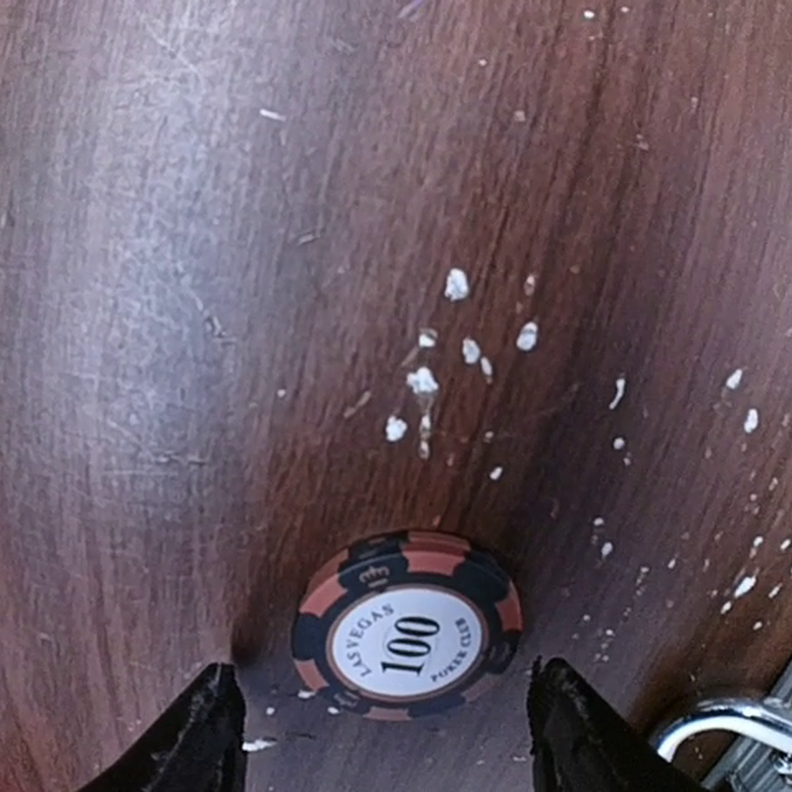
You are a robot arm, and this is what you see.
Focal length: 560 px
Lining up with the curved metal handle — what's the left/right and up/down move for the gripper? Answer in a sentence.
The sideways and vertical offset from the gripper's axis to the curved metal handle is 85 millimetres to the right and 15 millimetres down.
